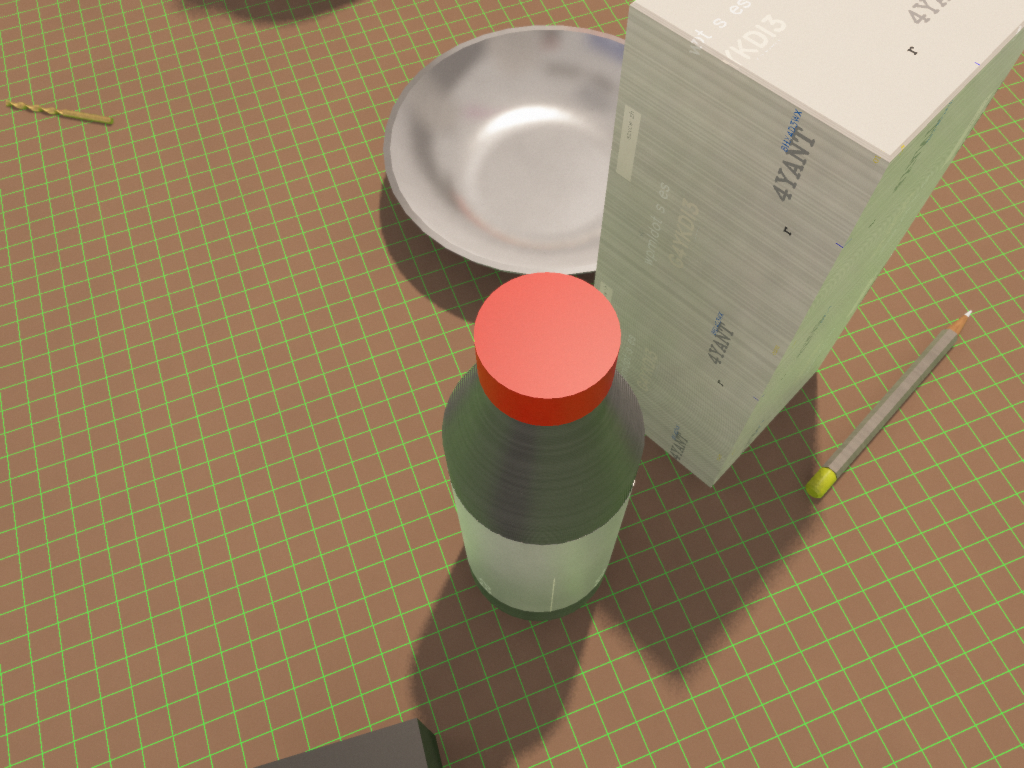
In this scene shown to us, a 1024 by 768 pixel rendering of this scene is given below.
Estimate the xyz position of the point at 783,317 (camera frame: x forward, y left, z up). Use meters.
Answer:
(0.217, -0.070, 0.017)

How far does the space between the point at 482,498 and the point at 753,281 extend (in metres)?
0.089

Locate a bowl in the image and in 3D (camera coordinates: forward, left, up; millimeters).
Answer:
(510, 147), at (394, 1, 110)

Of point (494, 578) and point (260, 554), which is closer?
point (494, 578)

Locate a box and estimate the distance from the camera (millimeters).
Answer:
(773, 189), 189 millimeters

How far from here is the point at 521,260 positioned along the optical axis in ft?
1.166

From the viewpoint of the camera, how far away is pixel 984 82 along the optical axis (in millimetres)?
186

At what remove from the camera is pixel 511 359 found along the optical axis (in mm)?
169

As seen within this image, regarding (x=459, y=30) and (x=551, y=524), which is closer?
(x=551, y=524)

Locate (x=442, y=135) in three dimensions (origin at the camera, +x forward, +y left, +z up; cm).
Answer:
(38.8, 3.2, 11.4)

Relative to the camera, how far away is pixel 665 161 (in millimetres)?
210

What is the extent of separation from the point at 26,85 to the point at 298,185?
6.27 inches

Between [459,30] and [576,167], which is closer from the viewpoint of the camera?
[576,167]

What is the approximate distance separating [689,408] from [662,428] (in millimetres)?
28

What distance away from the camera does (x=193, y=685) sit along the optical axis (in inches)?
11.38

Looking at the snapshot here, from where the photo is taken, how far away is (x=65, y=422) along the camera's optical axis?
336 millimetres

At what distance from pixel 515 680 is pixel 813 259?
0.572 feet

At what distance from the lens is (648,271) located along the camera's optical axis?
24.9 cm

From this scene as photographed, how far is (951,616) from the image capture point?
0.971 ft
